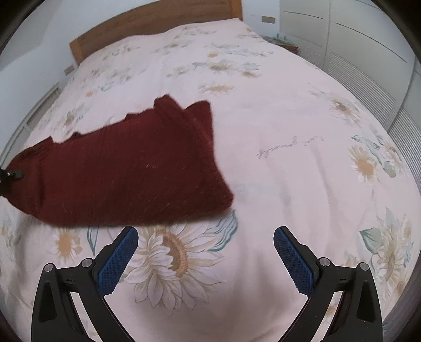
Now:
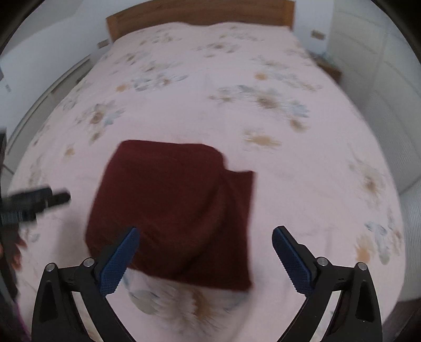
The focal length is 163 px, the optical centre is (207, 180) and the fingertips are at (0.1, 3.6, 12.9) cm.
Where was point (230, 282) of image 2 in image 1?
[206, 207]
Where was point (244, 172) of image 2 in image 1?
[197, 102]
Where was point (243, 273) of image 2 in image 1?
[220, 192]
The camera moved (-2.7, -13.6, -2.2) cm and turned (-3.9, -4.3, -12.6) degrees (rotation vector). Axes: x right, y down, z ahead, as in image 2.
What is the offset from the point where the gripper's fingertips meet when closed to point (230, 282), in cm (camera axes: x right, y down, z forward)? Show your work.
Match in image 1: (206, 207)
Lens distortion: too large to triangulate
Depth ≈ 20.9 cm
Right of the camera ≈ 3.4 cm
Down from the camera ≈ 15.5 cm
From the fingertips = (right, down, depth) - fingertips = (3.4, 15.5, 20.9) - (0.1, 3.6, 12.9) = (3.3, 11.9, 8.0) cm
Between the fingers? no
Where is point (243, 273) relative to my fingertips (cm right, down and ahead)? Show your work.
Match in image 1: (220, 192)
Lens distortion: too large to triangulate
Depth ≈ 21.3 cm
Right of the camera ≈ 5.4 cm
Down from the camera ≈ 14.2 cm
From the fingertips = (right, down, depth) - fingertips = (5.4, 14.2, 21.3) - (0.1, 3.6, 12.9) = (5.3, 10.6, 8.4) cm
Between the fingers? no
